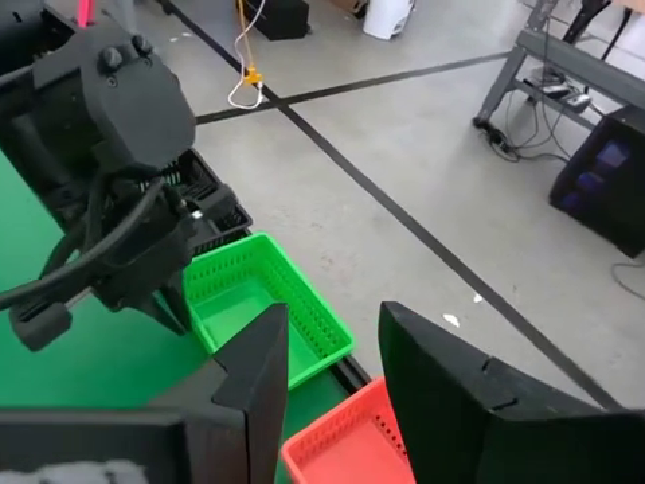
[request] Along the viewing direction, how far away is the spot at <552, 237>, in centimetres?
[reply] 201.0 centimetres
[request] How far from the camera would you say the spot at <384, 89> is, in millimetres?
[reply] 2690 millimetres
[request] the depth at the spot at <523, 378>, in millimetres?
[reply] 70 millimetres
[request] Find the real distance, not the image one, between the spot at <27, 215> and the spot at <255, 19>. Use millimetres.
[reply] 2869 millimetres
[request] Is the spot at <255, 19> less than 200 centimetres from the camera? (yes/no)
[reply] no
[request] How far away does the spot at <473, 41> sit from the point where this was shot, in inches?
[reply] 139.6 inches
